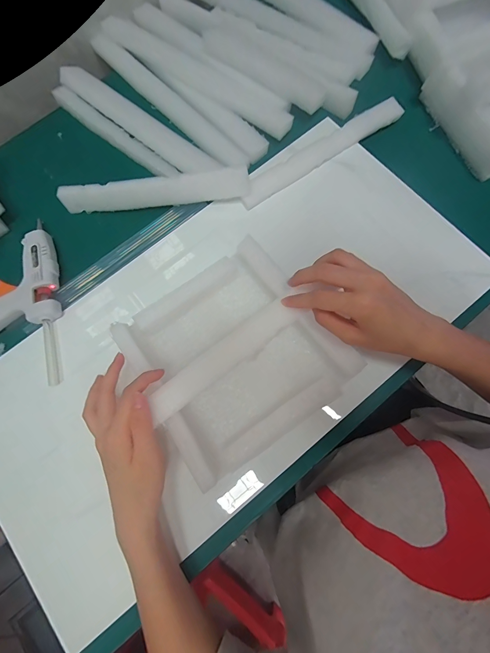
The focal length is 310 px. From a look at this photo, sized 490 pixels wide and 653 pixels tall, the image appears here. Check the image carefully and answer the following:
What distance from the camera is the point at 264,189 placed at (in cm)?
38.3

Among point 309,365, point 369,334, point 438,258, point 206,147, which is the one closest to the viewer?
point 369,334

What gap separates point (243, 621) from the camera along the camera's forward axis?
30.76 inches

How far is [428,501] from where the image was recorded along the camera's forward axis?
215 millimetres

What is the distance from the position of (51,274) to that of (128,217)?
117mm

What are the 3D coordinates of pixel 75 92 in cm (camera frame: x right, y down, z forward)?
(-24.0, -33.2, 43.4)

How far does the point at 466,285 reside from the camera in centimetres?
34.7

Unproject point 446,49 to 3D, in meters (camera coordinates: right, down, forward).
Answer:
(0.246, -0.339, 0.374)

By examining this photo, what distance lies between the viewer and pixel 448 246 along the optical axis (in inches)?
14.03

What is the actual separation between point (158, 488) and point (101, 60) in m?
0.610

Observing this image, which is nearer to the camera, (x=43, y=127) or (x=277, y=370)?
(x=277, y=370)

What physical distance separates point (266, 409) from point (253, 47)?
0.488 m

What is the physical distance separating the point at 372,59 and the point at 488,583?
57.3 centimetres

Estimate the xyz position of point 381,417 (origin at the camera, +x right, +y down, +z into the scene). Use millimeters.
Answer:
(168, 113, 376)

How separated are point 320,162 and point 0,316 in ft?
1.413

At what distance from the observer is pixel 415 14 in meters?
0.395

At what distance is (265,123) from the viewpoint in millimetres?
405

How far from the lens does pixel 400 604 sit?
17.8cm

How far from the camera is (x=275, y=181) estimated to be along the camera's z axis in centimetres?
38.5

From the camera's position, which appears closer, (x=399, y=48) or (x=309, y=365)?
(x=309, y=365)

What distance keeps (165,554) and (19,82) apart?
643 mm

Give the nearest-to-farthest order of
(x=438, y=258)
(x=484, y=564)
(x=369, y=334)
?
(x=484, y=564) < (x=369, y=334) < (x=438, y=258)

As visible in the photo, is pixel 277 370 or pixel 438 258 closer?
pixel 277 370
